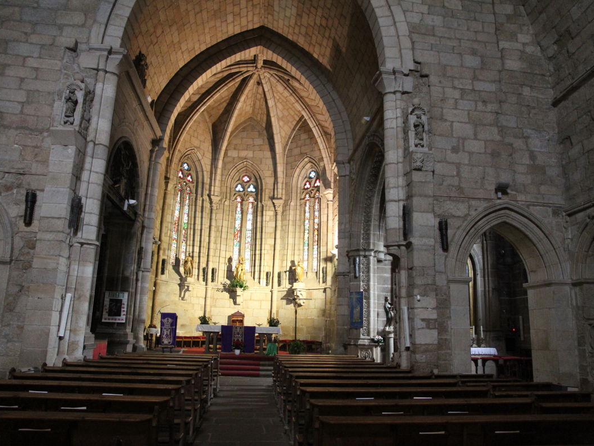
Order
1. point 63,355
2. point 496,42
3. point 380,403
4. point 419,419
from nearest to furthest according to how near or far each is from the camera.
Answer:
1. point 419,419
2. point 380,403
3. point 63,355
4. point 496,42

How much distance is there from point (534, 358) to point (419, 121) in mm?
5750

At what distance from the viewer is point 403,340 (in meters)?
9.50

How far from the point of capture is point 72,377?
5623 millimetres

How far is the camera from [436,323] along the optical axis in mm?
9321

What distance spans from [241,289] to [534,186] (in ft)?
46.8

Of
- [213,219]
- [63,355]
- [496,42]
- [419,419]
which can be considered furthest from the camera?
[213,219]

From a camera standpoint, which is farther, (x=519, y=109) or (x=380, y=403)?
(x=519, y=109)

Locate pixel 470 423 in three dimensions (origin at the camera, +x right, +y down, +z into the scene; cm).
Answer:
(129, 149, 345)

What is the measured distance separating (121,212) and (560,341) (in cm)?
1140

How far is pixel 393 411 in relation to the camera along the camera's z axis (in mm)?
4191

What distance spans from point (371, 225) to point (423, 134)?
5588mm

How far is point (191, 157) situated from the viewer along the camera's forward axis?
2189 centimetres

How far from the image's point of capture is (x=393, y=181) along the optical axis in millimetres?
10162

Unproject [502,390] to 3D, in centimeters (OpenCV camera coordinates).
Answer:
(277, 225, 623)

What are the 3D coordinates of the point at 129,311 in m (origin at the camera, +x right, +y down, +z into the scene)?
(-5.01, 2.65, 14.18)

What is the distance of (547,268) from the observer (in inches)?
393

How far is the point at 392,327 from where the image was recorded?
576 inches

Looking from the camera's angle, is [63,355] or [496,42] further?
[496,42]

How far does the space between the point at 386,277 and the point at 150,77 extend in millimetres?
9794

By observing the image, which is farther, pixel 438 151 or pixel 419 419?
pixel 438 151

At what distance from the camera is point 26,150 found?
31.9 ft

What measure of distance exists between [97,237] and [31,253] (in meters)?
1.34
